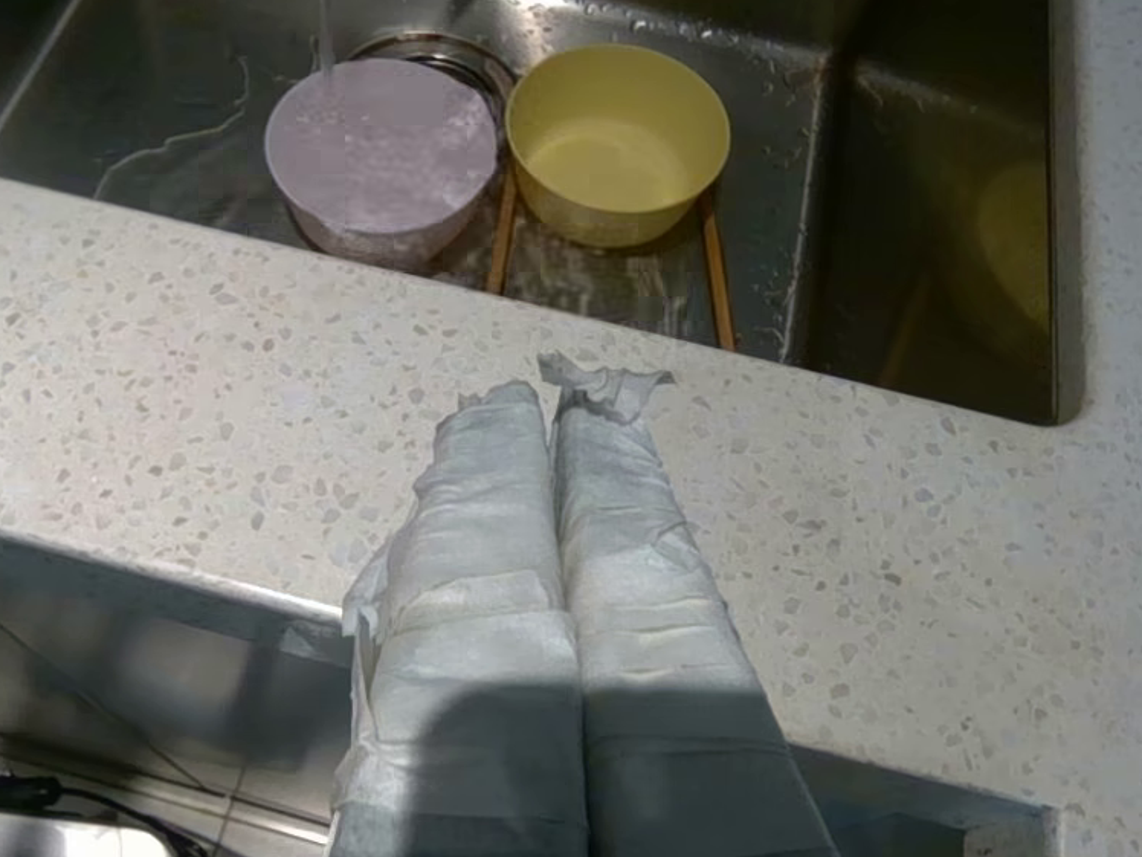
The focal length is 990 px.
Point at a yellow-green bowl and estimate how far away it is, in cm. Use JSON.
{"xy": [619, 136], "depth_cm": 56.4}
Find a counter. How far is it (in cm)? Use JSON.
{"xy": [77, 358], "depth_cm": 25.4}
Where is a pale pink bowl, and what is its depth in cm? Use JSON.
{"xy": [382, 144], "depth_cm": 52.1}
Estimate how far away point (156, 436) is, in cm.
24.4
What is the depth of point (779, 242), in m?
0.543
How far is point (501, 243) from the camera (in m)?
0.538
